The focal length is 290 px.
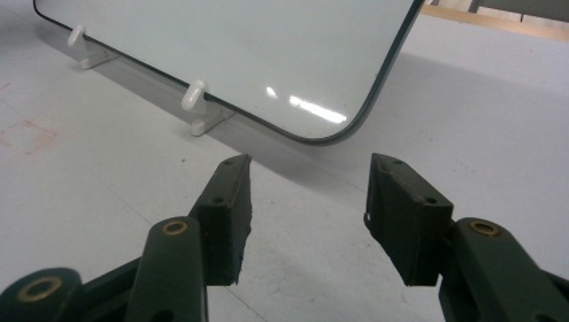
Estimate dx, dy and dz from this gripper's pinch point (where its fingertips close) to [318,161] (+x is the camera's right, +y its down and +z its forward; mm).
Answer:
(15, -6, 86)

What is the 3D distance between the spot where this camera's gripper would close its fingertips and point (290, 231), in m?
0.060

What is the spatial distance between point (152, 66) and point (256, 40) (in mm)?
94

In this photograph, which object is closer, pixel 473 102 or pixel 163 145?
pixel 163 145

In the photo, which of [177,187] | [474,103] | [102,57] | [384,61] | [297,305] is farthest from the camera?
[102,57]

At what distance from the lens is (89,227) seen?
6.64 inches

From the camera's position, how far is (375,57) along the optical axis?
0.158 metres

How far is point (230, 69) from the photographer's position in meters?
0.195

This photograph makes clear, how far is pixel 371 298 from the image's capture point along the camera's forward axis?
13.7cm

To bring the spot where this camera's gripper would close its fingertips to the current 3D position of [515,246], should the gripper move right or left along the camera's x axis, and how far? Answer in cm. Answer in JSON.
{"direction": "right", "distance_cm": 4.0}

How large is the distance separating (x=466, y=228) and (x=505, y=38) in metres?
0.349

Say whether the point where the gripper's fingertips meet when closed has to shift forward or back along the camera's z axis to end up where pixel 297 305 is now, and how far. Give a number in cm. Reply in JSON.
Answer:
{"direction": "forward", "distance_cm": 2.4}

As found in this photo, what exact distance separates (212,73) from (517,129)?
226mm

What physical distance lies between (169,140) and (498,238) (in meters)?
0.205

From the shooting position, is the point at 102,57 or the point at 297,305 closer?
the point at 297,305

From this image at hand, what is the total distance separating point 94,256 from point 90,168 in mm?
71

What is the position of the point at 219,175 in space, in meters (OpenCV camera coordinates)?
(-0.020, 0.004, 0.089)

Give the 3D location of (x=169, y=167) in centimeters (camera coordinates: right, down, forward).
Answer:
(-7.8, 0.4, 19.9)

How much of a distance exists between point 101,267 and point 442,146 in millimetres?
224

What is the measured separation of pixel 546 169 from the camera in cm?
18.9

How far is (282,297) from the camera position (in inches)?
5.47

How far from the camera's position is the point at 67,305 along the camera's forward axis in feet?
0.162

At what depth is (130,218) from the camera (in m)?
0.172

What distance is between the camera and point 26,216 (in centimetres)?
17.4

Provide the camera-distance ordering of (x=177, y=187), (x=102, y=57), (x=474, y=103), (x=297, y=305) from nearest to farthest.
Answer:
(x=297, y=305) < (x=177, y=187) < (x=474, y=103) < (x=102, y=57)

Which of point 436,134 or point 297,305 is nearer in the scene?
point 297,305

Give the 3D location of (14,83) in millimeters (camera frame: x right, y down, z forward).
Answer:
(-253, -72, 272)
